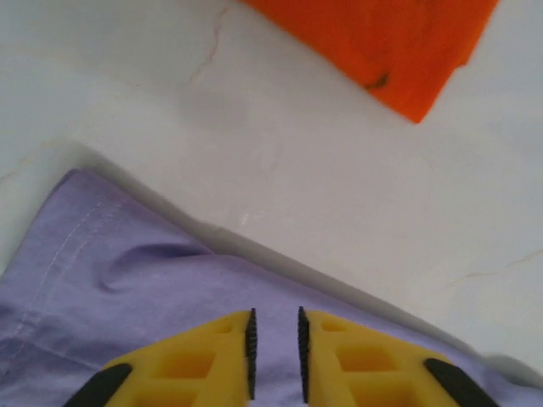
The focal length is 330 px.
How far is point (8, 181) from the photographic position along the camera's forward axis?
14.3cm

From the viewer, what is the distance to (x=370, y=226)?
176 mm

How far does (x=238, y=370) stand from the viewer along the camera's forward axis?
62 mm

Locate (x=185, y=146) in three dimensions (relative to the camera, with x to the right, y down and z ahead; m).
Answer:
(-0.039, -0.026, 0.150)

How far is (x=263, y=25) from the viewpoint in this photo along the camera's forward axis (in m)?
0.143

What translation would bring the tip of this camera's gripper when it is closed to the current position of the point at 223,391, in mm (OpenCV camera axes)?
(-10, -3, -38)

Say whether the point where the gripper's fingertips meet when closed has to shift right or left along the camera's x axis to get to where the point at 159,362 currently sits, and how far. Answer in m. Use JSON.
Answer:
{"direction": "left", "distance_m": 0.023}

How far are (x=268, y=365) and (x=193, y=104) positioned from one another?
0.144 meters

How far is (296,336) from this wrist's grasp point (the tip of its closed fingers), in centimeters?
9.9

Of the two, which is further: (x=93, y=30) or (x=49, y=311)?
(x=49, y=311)

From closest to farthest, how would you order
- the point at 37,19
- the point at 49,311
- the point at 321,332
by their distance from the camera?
the point at 321,332
the point at 37,19
the point at 49,311

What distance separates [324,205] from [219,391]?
0.122 m

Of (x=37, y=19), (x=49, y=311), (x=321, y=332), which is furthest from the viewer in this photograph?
(x=49, y=311)

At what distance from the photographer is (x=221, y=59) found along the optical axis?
0.471 feet

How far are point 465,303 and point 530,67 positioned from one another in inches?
5.28

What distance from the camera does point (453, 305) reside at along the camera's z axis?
0.648 ft

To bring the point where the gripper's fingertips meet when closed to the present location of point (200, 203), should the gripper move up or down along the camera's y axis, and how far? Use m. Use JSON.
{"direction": "up", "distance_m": 0.035}

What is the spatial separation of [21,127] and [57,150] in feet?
0.052

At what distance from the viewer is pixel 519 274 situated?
0.200 meters

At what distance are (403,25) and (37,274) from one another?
0.649ft

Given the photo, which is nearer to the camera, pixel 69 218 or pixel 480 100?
pixel 69 218

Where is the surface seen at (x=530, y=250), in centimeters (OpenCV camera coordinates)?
(15.4, 2.8, 19.7)

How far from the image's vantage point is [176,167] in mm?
152

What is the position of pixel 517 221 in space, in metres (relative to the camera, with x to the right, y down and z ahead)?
(0.141, 0.011, 0.190)

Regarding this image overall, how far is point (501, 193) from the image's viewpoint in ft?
0.602

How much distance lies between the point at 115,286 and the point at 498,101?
21.3 centimetres

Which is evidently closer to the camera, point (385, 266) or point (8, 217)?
point (8, 217)
